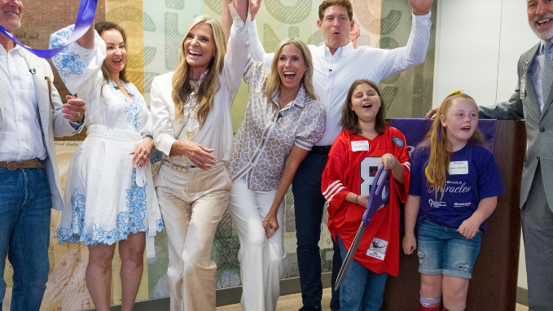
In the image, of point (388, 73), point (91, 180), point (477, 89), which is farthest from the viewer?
point (477, 89)

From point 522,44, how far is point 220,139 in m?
2.63

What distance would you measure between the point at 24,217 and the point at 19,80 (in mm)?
678

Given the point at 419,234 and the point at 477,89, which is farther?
the point at 477,89

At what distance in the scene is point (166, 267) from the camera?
11.1 feet

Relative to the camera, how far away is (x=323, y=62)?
3.11 metres

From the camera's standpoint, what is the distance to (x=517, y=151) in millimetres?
2575

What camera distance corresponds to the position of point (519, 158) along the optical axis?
8.48 ft

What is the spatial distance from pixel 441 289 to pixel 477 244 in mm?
329

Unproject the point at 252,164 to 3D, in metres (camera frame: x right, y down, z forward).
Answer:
(-0.14, 0.05, 2.80)

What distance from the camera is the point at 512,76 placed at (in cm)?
374

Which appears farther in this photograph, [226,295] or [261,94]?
[226,295]

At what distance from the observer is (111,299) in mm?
3196

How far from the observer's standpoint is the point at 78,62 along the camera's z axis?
7.54 ft

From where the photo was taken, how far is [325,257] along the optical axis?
13.1 feet

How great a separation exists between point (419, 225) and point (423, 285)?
1.08 ft

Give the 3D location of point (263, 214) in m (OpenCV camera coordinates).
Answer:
(-0.08, 0.36, 2.84)

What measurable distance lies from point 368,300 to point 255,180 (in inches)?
38.2

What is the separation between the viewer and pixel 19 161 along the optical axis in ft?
7.40

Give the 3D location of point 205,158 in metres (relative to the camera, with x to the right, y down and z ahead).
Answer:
(-0.38, 0.02, 2.50)

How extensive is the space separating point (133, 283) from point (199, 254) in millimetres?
507

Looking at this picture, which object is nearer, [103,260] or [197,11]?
[103,260]

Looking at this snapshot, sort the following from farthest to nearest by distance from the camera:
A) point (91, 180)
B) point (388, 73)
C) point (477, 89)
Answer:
point (477, 89), point (388, 73), point (91, 180)
